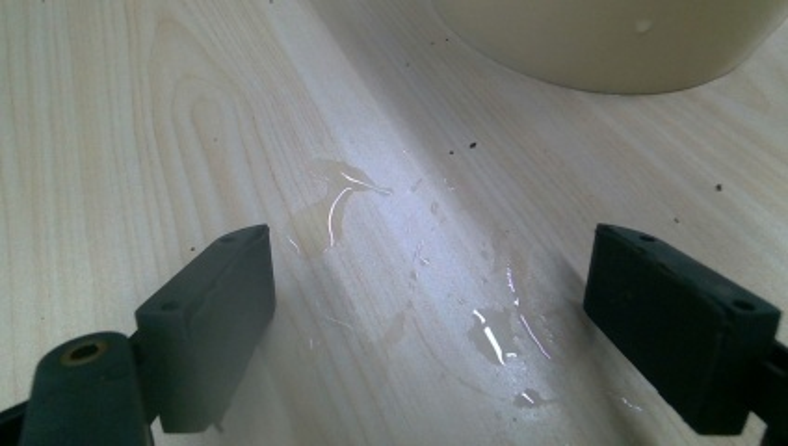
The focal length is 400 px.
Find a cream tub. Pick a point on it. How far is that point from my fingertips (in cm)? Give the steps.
Where the fingertips would meet: at (425, 253), depth ≈ 11.2 cm
Cream tub: at (603, 45), depth ≈ 12.3 cm
Forward = object depth - fingertip depth = 12.3 - 11.2 = 1.1 cm
Right of the fingertips ≈ 5.6 cm
Down from the fingertips ≈ -6.3 cm
Total distance = √(forward² + right² + down²) = √(1.1² + 5.6² + (-6.3)²) = 8.5 cm
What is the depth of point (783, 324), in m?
0.100
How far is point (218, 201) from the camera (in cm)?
11.8
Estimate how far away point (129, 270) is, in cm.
10.8
